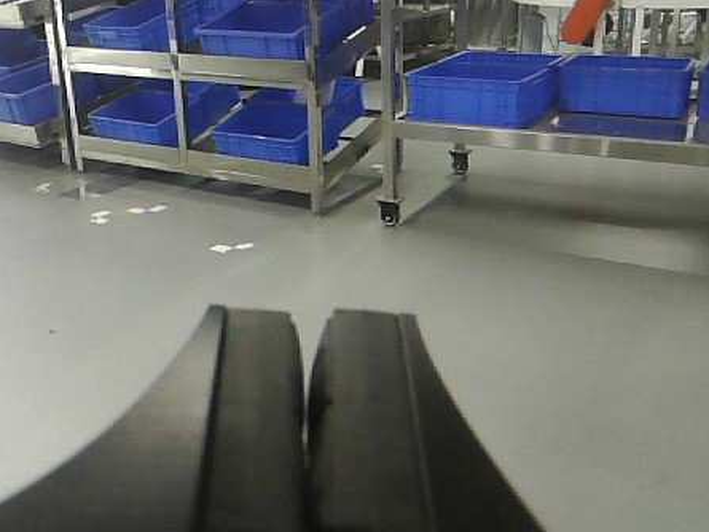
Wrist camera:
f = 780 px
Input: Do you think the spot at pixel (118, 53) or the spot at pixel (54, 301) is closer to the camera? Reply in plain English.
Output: Closer: the spot at pixel (54, 301)
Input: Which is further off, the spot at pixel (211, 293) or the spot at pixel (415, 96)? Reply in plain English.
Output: The spot at pixel (415, 96) is deeper.
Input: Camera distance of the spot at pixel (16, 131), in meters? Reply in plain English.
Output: Roughly 3.25 m from the viewpoint.
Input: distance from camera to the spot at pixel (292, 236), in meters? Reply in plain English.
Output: About 2.57 m.
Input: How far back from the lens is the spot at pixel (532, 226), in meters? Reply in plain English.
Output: 2.64 m or so.
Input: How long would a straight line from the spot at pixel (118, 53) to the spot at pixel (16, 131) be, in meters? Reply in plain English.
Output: Estimated: 0.66 m.
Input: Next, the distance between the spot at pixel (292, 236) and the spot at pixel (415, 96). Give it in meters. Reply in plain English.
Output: Estimated: 0.61 m.
